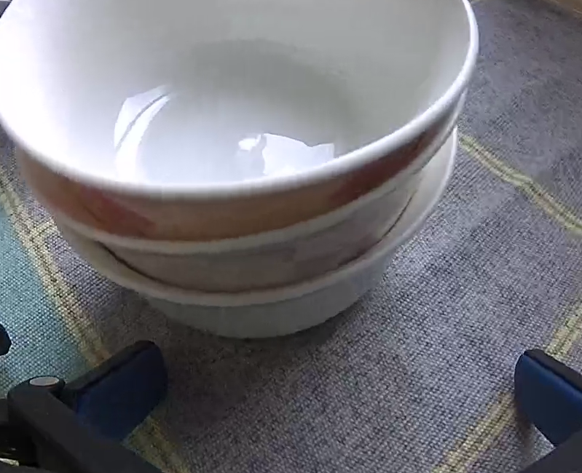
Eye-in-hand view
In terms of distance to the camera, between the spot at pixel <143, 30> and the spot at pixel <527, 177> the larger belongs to the spot at pixel <527, 177>.
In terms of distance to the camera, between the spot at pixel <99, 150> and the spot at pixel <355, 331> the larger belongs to the spot at pixel <355, 331>.
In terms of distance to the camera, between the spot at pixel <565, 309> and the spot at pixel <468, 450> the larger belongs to the spot at pixel <565, 309>.
